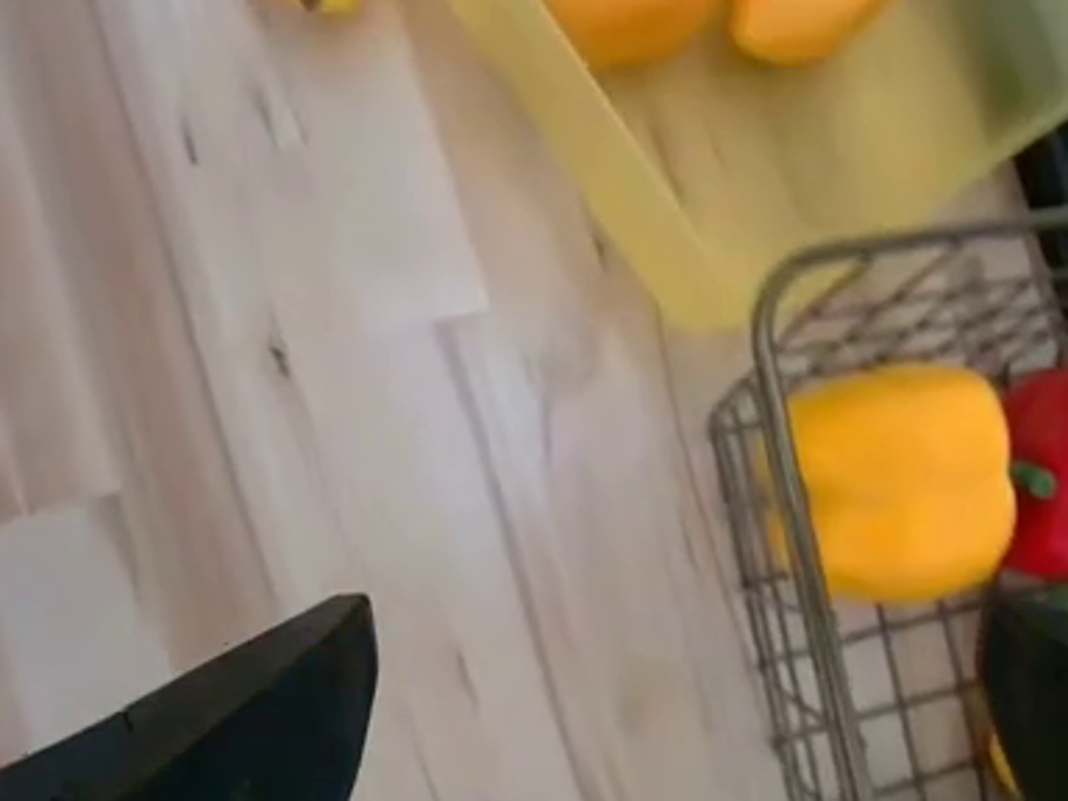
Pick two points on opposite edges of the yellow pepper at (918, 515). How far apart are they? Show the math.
Actual size ≈ 7.2 cm
Opposite edges: (885, 369), (937, 597)
Size in the image = √((937 − 885)² + (597 − 369)²) = 234 px
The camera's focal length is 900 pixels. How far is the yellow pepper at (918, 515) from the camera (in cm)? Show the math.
Distance = focal length × actual size / size in the image = 900 × 7.2 / 234 = 27.7 cm
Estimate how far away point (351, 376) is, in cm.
30.4
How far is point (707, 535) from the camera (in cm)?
32.6
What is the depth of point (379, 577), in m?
0.30
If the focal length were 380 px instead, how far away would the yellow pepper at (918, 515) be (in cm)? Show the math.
Distance = focal length × actual size / size in the image = 380 × 7.2 / 234 = 11.7 cm
